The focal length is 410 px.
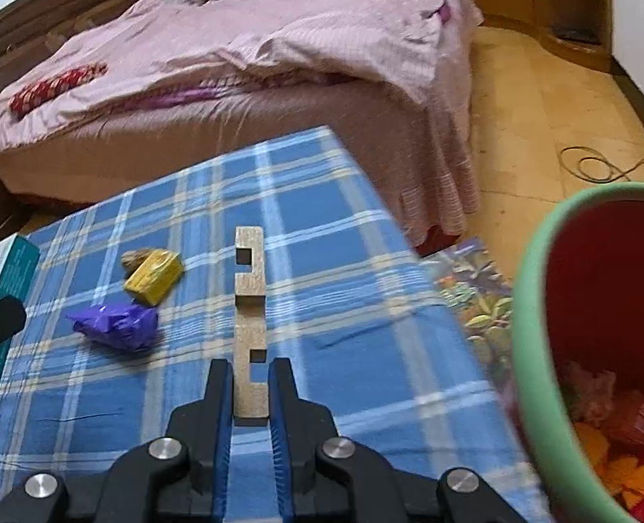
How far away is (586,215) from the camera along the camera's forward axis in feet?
0.766

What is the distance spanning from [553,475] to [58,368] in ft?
1.042

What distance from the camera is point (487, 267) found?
1.722 feet

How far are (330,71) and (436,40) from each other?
1.032ft

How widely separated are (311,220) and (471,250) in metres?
0.325

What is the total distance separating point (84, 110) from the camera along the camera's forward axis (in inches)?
41.01

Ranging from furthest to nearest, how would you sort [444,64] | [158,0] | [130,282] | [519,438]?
[158,0] > [444,64] > [130,282] > [519,438]

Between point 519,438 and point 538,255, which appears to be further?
point 538,255

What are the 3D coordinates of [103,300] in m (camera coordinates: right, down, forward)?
(-0.173, 0.031, 0.291)

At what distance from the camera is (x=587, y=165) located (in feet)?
3.851

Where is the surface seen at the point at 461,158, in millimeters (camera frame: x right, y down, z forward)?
(282, -202, 762)

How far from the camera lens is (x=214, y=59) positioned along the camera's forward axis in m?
0.858

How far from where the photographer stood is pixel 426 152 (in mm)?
754

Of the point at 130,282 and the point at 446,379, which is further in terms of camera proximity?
the point at 130,282

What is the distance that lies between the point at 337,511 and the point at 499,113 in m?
1.733

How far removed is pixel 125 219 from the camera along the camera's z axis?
1.223 ft

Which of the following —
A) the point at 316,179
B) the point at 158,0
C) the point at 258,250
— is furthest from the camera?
the point at 158,0

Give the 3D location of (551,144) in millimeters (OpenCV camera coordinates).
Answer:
(861, -418, 1286)

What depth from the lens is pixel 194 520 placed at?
0.060m

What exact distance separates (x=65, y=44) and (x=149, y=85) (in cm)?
150.8

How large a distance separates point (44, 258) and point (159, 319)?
8.09 inches

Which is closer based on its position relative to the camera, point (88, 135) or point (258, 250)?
point (258, 250)

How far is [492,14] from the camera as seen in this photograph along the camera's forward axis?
2279 mm
